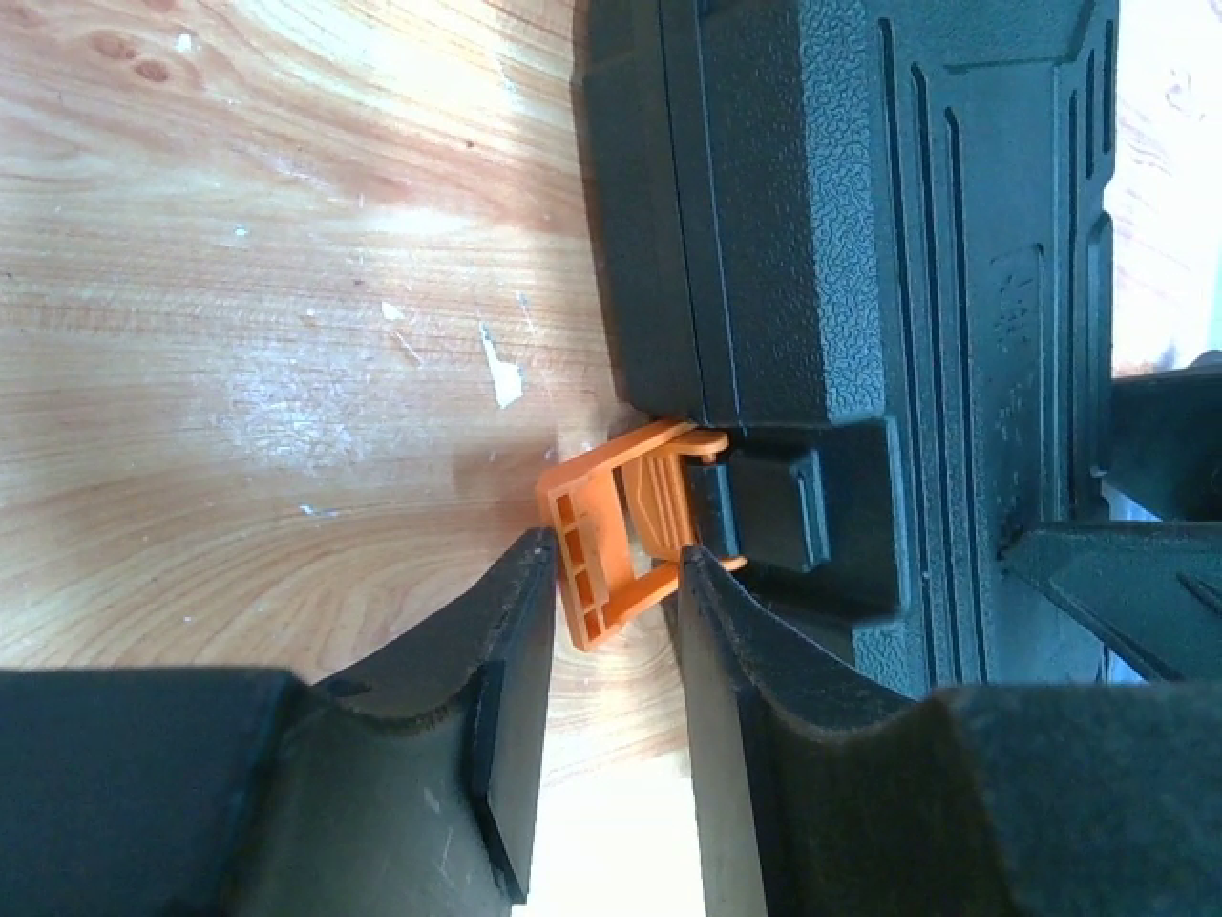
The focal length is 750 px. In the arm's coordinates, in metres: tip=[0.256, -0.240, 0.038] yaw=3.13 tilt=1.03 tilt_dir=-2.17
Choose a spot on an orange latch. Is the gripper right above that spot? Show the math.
Orange latch: pixel (604, 593)
Going straight down, the gripper lands at: (601, 553)
Offset right in the picture ≈ 0.001 m
Offset up in the picture ≈ -0.008 m
Picture right, in the arm's axes = (cos(yaw), sin(yaw)) = (cos(3.13), sin(3.13)) = (-1.000, 0.012)
Picture up, in the arm's axes = (-sin(yaw), cos(yaw)) = (-0.012, -1.000)
Move = offset right · picture right + offset up · picture up = 0.001 · (-1.000, 0.012) + (-0.008) · (-0.012, -1.000) = (-0.001, 0.008) m
New position = tip + move = (0.256, -0.240) + (-0.001, 0.008) = (0.255, -0.232) m
Distance to move = √((-0.001)² + 0.008²) = 0.008 m
Lined up (within 0.02 m)? 0.008 < 0.02, so yes
